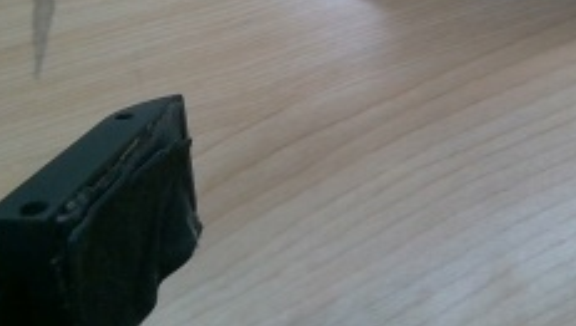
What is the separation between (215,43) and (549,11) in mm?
122

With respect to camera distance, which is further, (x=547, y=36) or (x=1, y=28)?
(x=1, y=28)

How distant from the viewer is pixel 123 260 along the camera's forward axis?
0.250 ft

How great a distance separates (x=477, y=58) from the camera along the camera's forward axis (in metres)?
0.17

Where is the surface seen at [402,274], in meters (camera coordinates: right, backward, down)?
(0.030, -0.142, 0.029)

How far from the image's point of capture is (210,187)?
6.62 inches

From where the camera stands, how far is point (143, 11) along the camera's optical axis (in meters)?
0.22

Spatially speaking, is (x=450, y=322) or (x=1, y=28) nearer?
(x=450, y=322)

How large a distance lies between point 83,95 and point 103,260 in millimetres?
139

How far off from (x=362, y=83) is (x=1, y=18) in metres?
0.15

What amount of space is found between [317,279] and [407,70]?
0.08 metres

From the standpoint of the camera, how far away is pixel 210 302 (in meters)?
0.15

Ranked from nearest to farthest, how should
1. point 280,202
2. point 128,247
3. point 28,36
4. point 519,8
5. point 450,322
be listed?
point 128,247 → point 450,322 → point 280,202 → point 519,8 → point 28,36

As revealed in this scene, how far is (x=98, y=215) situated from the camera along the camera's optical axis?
0.231 ft

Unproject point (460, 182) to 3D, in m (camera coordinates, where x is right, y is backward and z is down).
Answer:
(0.050, -0.152, 0.006)

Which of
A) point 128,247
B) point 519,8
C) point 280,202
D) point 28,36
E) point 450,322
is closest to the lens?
point 128,247

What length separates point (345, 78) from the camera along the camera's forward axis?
0.593ft

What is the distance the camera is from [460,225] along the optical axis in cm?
14.6

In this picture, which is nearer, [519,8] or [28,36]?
[519,8]

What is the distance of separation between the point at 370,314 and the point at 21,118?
0.14 m

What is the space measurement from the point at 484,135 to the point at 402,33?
0.168 feet

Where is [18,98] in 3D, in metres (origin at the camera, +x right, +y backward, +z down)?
(-0.092, -0.203, -0.023)

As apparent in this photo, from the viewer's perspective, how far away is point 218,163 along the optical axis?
17.2 cm
